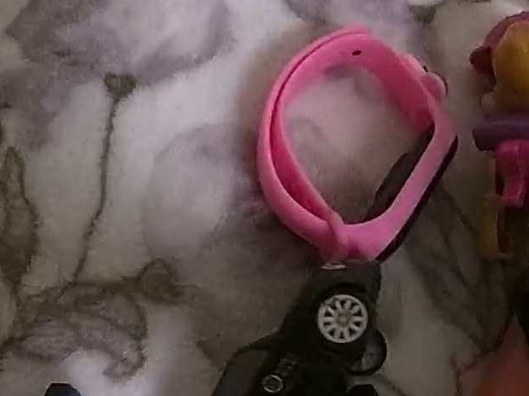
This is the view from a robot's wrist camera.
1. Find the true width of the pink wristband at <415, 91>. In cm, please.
5
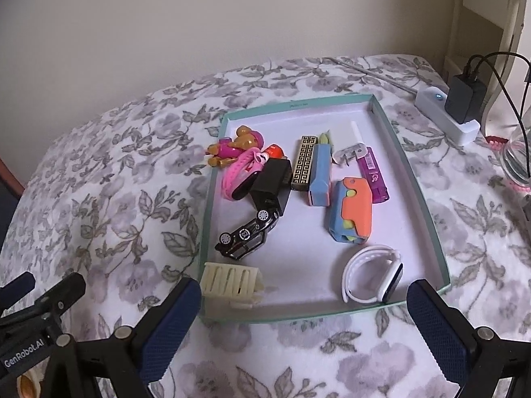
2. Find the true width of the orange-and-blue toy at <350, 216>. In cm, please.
4
